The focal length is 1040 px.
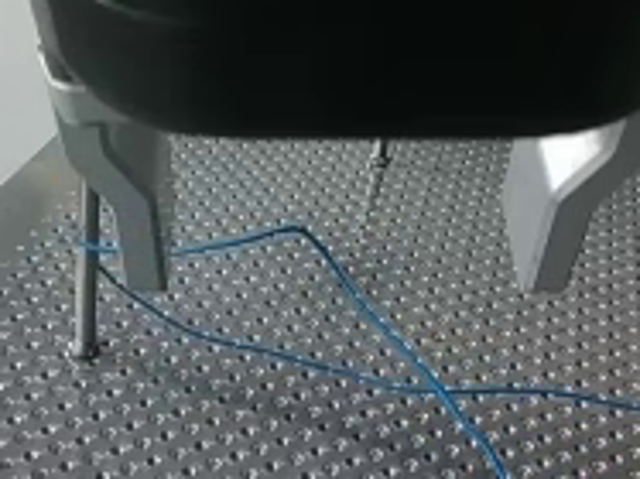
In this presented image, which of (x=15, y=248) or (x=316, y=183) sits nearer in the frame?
(x=15, y=248)

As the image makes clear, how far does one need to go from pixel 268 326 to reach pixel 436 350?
107mm

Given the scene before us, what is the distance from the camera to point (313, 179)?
2.703ft

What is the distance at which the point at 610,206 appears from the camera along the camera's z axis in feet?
2.793

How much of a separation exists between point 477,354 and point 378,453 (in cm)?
11.8

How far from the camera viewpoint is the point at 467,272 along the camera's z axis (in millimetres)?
743

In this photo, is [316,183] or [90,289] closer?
[90,289]

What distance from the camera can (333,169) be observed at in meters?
0.843

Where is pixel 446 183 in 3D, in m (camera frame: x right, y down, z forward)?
(0.103, -0.046, 0.850)

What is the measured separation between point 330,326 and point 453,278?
11.2 centimetres

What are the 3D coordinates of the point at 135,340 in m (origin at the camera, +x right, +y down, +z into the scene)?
(-0.112, 0.061, 0.628)

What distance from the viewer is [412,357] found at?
65.0 centimetres

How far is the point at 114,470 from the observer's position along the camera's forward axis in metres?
0.537

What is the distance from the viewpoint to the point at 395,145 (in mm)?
894

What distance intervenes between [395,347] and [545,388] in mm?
94

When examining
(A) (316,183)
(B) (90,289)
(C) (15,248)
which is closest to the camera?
(B) (90,289)

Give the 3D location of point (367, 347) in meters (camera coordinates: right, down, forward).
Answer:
(0.030, 0.067, 0.654)

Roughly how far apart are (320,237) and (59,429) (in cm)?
26.2

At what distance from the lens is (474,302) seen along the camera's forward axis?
712 millimetres

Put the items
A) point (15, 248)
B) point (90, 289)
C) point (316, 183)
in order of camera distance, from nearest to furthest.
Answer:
point (90, 289) < point (15, 248) < point (316, 183)

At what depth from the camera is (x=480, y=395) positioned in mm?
631

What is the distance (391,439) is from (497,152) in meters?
0.387
